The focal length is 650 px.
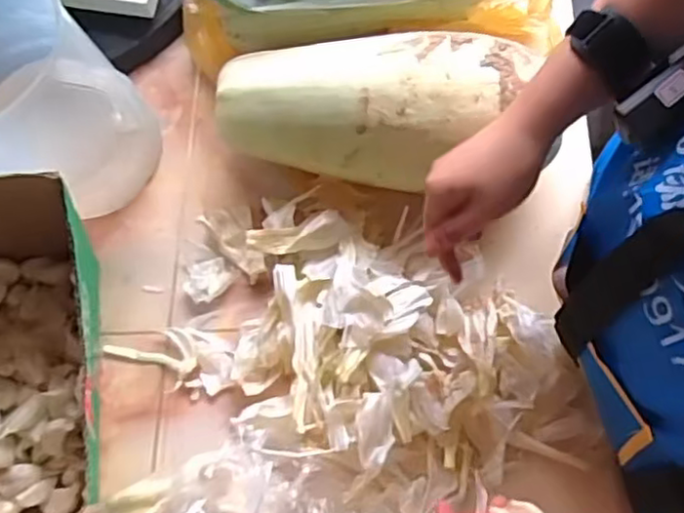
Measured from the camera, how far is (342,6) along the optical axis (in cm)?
57.7

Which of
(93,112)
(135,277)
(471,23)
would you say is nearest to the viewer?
(93,112)

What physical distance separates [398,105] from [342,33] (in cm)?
18.0

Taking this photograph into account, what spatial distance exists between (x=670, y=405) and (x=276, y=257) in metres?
0.35

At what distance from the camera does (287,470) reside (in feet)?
1.75

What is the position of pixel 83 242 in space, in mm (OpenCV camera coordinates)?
(-187, -16, 526)

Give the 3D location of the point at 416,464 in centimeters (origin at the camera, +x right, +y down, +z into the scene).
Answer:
(6.4, 16.3, 55.6)

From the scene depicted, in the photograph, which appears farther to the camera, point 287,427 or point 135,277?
point 135,277

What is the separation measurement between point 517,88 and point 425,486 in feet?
1.05

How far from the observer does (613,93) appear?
0.39m

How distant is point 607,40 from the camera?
0.38m

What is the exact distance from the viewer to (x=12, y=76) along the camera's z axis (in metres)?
0.62

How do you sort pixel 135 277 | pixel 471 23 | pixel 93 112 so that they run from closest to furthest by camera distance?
pixel 93 112, pixel 471 23, pixel 135 277

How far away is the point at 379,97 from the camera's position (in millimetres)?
508

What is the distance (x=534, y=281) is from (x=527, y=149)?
0.692ft

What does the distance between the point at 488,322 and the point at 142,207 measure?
13.47 inches

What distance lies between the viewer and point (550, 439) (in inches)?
21.82

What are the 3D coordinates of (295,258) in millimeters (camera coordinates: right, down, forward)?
(-38, -2, 604)

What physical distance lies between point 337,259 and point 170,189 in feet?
0.63

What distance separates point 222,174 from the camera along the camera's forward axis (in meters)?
0.65

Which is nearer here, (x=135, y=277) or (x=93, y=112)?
(x=93, y=112)

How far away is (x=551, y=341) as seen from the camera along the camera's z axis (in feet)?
1.81
